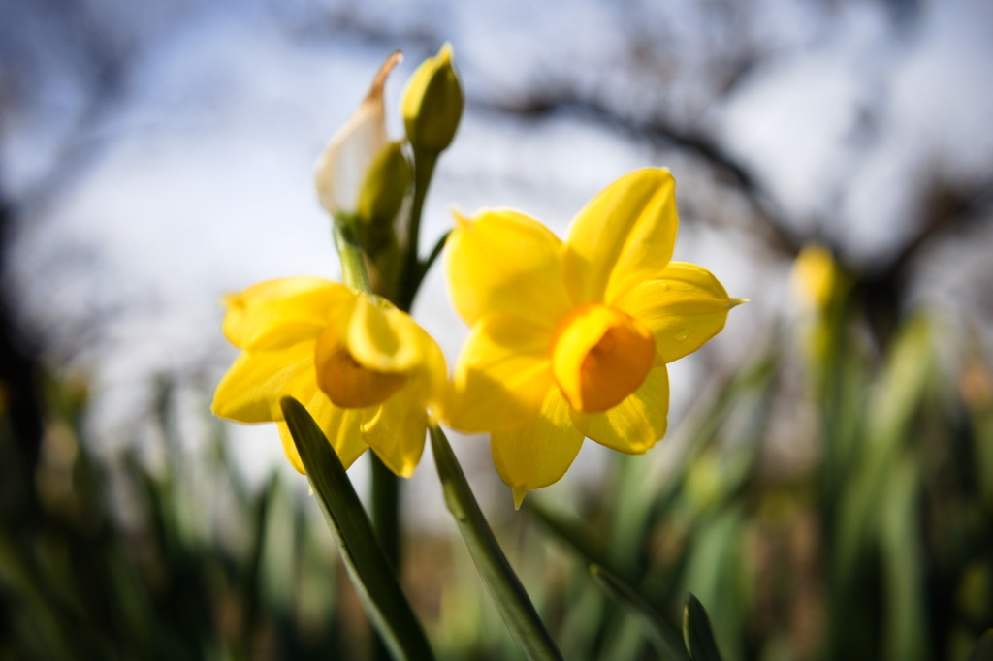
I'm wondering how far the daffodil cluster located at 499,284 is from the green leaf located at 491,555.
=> Approx. 3.3 cm.
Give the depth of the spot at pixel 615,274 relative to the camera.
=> Approx. 10.8 cm.
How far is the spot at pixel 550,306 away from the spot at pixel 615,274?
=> Approx. 1.0 cm.
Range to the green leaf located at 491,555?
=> Approx. 9.8 cm.
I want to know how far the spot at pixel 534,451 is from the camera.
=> Approx. 10.9 cm.
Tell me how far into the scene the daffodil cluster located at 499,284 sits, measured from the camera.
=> Approx. 10.2 cm.
